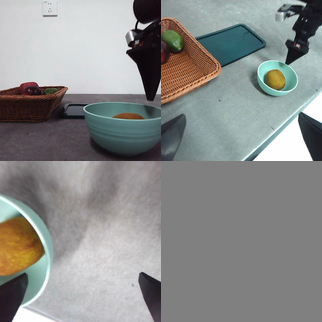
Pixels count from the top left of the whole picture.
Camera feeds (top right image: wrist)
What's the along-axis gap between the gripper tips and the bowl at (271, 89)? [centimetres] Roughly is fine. about 28 cm
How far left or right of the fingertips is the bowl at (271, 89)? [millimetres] right 78 mm
